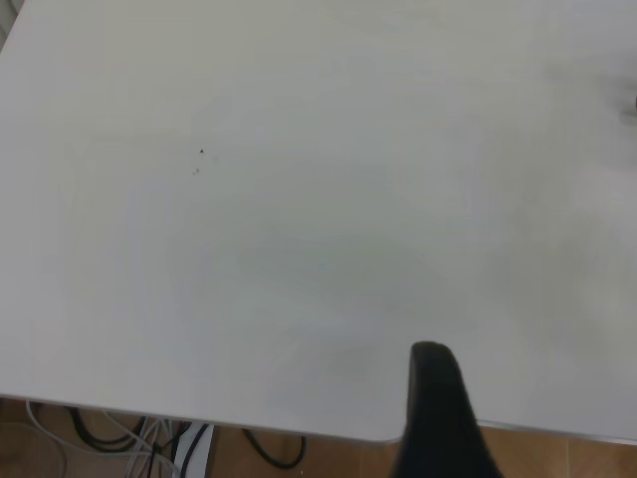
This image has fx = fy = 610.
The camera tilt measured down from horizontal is 65°.
